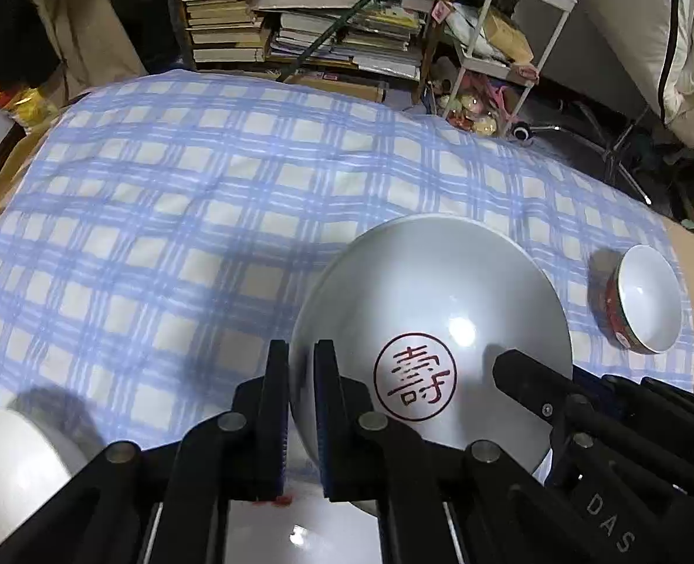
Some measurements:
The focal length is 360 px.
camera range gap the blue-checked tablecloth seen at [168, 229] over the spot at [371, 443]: 200 millimetres
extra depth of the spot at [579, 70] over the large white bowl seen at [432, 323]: 829 millimetres
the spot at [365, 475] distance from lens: 70 millimetres
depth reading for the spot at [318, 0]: 707 millimetres
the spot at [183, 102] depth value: 340 millimetres
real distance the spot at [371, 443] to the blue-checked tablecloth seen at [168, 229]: 265 millimetres
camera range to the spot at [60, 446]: 161 millimetres
